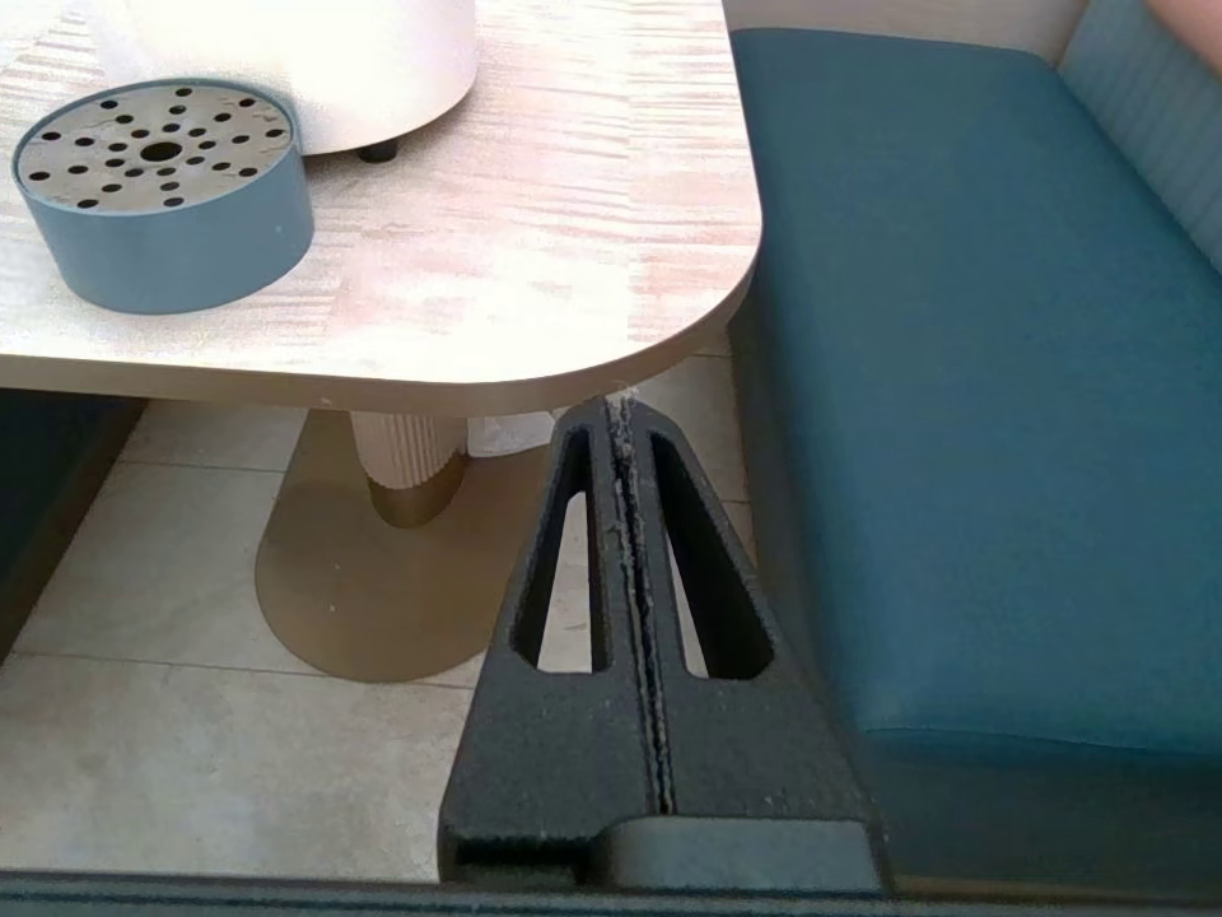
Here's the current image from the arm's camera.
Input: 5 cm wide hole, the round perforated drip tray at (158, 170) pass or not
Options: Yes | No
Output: No
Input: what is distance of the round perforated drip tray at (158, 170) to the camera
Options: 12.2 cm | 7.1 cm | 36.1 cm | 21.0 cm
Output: 36.1 cm
